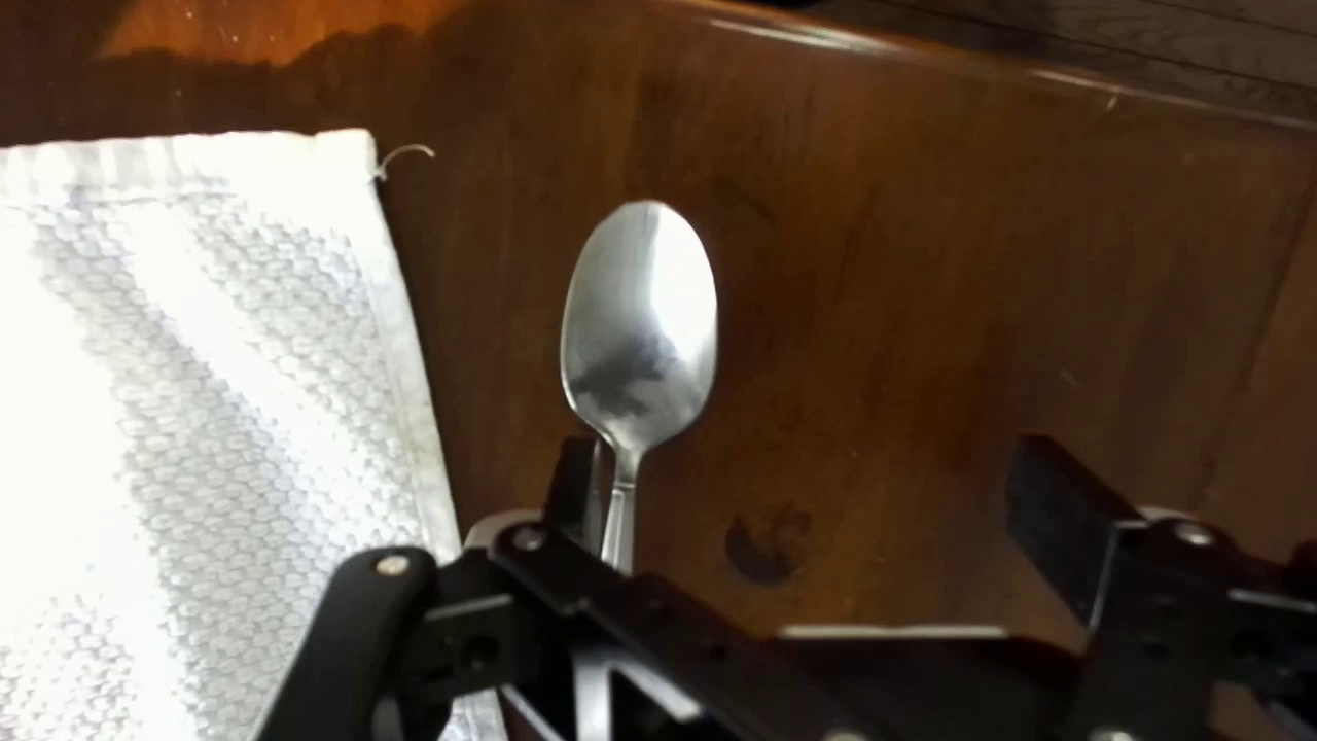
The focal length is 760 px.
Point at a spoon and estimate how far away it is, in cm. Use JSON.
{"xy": [638, 348], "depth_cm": 16.6}
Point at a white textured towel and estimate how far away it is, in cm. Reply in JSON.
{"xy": [221, 456], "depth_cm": 17.5}
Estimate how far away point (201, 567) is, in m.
0.180
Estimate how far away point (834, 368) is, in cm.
17.3
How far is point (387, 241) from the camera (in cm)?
16.5
